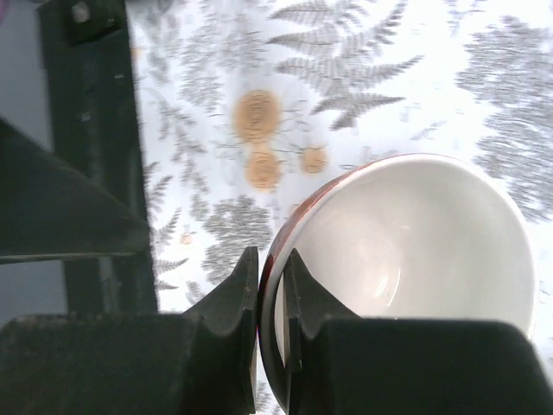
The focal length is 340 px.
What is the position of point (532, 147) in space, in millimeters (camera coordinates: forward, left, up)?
(191, -145, 36)

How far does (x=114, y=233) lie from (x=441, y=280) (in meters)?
0.152

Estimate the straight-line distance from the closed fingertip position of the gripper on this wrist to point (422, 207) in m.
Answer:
0.073

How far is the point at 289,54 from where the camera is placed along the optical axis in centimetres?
24.5

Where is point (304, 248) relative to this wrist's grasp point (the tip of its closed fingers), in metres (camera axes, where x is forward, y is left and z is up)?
(0.021, -0.015, 0.000)

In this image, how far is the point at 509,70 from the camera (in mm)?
194

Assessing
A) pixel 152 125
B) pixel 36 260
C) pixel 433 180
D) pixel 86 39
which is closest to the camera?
pixel 36 260

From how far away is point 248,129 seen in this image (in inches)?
10.26

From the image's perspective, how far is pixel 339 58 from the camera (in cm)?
23.2

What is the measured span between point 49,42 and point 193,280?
293 millimetres

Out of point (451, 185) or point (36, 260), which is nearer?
point (36, 260)

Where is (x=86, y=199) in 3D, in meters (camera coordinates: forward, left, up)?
(0.116, 0.066, 0.004)

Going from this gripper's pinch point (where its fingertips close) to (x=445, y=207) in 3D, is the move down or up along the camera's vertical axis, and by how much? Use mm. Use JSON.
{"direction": "up", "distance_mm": 21}

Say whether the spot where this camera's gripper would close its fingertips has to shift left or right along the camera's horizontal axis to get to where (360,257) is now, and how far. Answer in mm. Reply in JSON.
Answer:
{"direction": "right", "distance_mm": 46}

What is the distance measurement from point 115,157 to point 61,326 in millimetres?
316

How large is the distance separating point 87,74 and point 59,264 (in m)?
0.195

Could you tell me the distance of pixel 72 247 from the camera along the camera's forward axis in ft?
0.350

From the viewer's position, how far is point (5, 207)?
0.105 meters

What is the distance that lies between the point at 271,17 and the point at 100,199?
20.1 cm

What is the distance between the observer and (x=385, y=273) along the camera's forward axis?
183mm

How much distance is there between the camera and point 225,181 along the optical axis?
0.885 ft

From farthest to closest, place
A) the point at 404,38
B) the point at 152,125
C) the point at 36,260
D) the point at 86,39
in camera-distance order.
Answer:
the point at 86,39
the point at 152,125
the point at 404,38
the point at 36,260

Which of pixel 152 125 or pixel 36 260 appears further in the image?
pixel 152 125

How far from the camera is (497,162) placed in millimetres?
198

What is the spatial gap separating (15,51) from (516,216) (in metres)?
0.485

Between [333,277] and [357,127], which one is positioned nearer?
[333,277]

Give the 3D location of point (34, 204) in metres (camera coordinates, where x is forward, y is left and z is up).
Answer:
(0.109, 0.078, 0.002)
